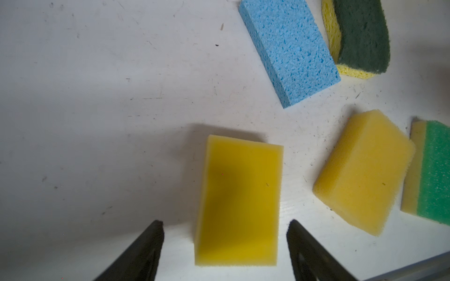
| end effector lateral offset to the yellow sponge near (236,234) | right by 0.010 m |
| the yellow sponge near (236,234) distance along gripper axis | 0.020 m |
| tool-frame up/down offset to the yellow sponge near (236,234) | down by 0.038 m |
